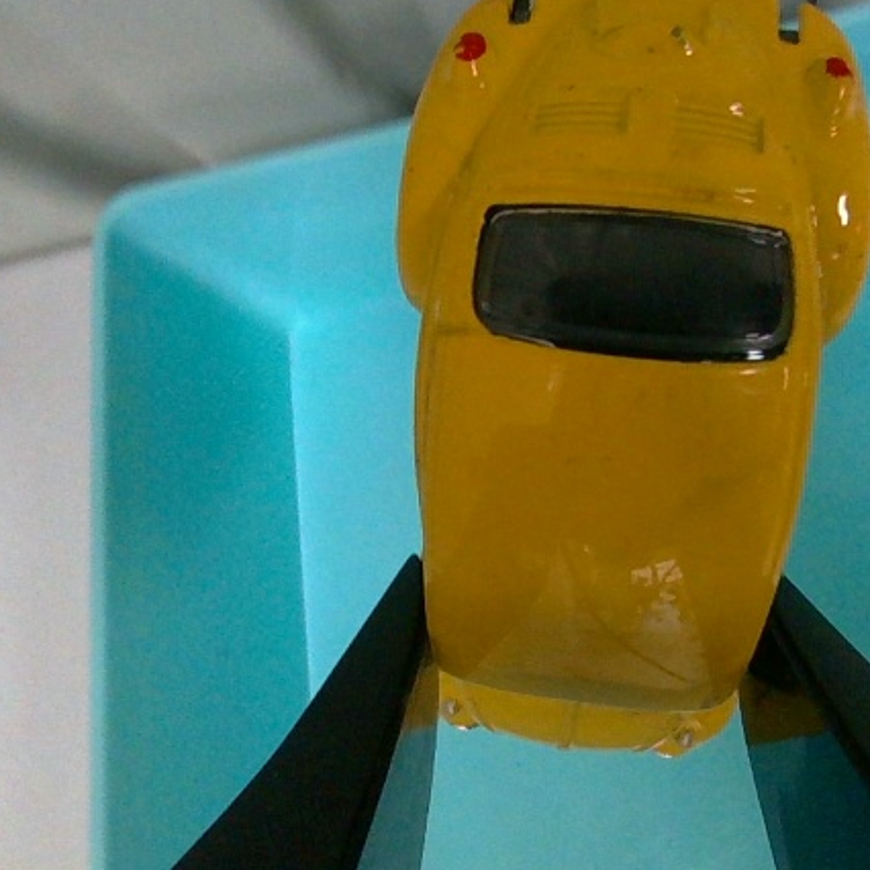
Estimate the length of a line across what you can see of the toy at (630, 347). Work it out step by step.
Actual span: about 3.4 cm
Endpoints: (421, 335), (819, 359)
Span in pixels = sqrt((819 - 421)^2 + (359 - 335)^2) = 399 px
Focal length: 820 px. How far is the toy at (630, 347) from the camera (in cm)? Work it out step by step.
Distance from the camera = focal length * actual span / span in pixels = 820 * 3.4 / 399 = 7.0 cm
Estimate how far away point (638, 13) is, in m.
0.077
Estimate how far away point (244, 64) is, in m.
0.247
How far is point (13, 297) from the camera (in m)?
0.373
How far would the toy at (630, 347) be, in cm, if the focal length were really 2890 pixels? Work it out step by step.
Distance from the camera = focal length * actual span / span in pixels = 2890 * 3.4 / 399 = 24.6 cm
